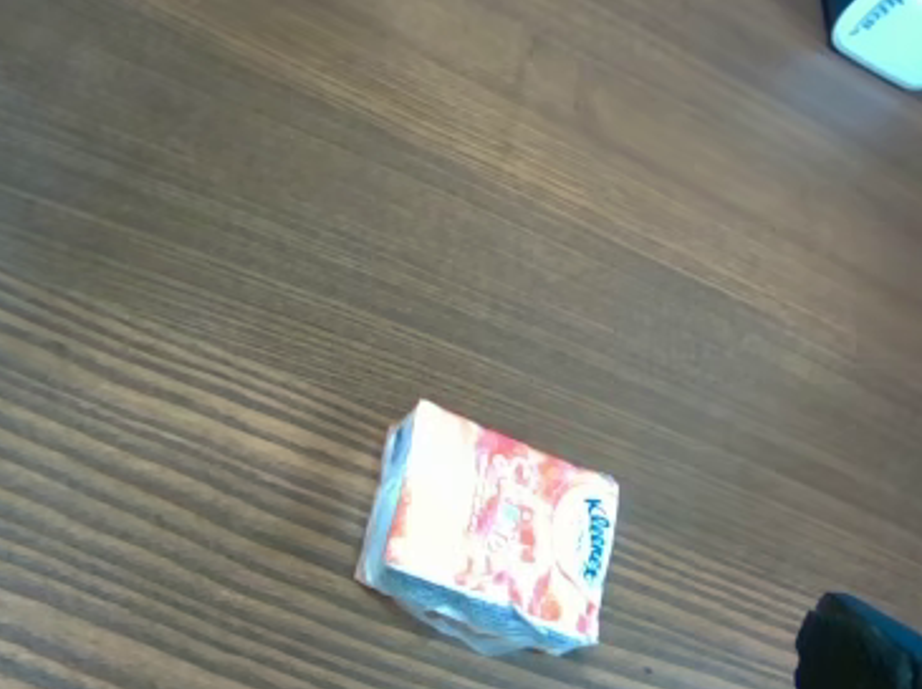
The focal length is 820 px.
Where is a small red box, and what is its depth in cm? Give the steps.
Pixel: (496, 533)
Edges: (376, 495), (606, 588)
Span in pixels = sqrt((606 - 376)^2 + (588 - 495)^2) = 248 px
Real span: about 7.4 cm
Depth = focal length * real span / span in pixels = 820 * 7.4 / 248 = 24.5 cm
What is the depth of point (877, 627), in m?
0.080
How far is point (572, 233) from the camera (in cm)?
34.5
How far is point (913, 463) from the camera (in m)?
0.370
